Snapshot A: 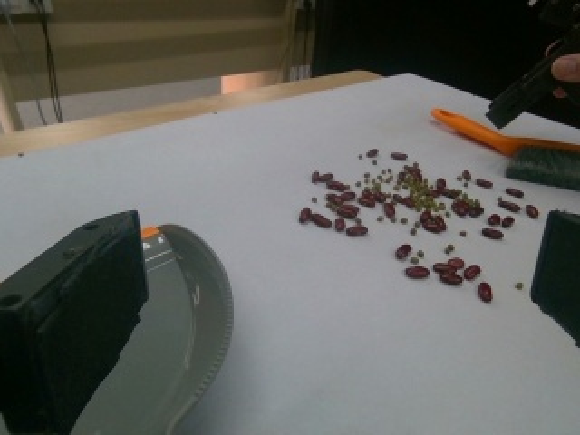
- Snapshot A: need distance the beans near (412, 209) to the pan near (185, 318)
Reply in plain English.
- Between the beans near (412, 209) and the pan near (185, 318), the distance is 202 millimetres.
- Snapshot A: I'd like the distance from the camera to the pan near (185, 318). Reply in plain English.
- The camera is separated from the pan near (185, 318) by 204 millimetres.
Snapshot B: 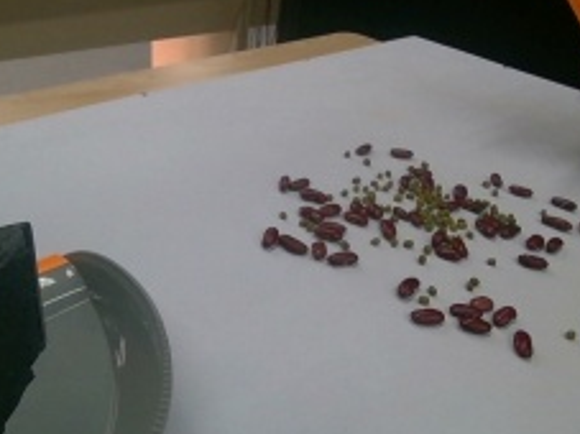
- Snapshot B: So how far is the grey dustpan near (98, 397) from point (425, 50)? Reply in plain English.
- Taking depth into account, the grey dustpan near (98, 397) and point (425, 50) are 597 millimetres apart.
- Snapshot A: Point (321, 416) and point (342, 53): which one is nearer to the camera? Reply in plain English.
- In the depth comparison of point (321, 416) and point (342, 53), the closer one is point (321, 416).
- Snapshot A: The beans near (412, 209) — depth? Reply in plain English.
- The beans near (412, 209) lie at roughly 320 millimetres from the camera.
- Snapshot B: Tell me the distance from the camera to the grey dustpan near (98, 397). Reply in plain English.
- Looking through the camera, the grey dustpan near (98, 397) is about 194 millimetres away.
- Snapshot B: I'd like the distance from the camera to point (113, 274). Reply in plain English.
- The estimated depth of point (113, 274) from the camera is 229 millimetres.
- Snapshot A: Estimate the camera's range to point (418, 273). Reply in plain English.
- The distance from the camera to point (418, 273) is 251 millimetres.
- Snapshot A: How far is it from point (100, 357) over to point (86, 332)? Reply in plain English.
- Going straight from point (100, 357) to point (86, 332) covers 7 millimetres.
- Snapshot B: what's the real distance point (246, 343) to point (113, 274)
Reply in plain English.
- The Euclidean distance from point (246, 343) to point (113, 274) measures 63 millimetres.
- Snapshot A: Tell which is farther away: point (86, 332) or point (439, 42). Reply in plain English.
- Of point (86, 332) and point (439, 42), the one with the larger depth is point (439, 42).
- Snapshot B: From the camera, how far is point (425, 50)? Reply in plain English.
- Looking through the camera, point (425, 50) is about 677 millimetres away.
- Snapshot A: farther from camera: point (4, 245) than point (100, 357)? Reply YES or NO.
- YES.
